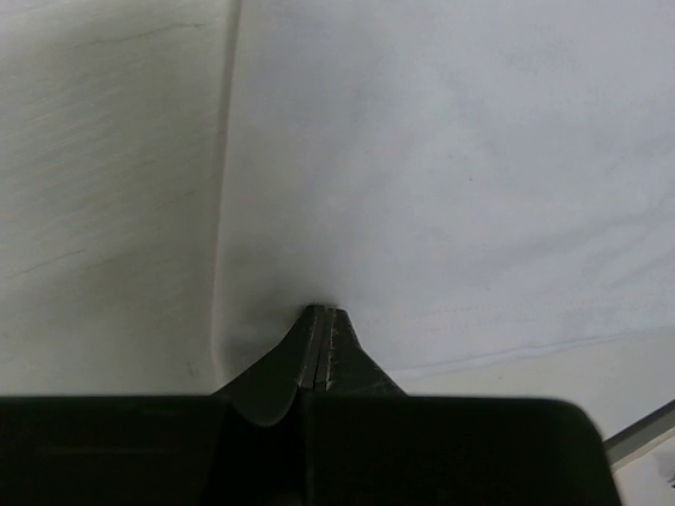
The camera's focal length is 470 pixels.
Is point <405, 365> more remote from the camera than point <327, 263>?
Yes.
Is point <583, 148> more remote from the camera than point <255, 17>?
Yes.
Is point <342, 321> more remote from the camera than point <234, 71>?
Yes.
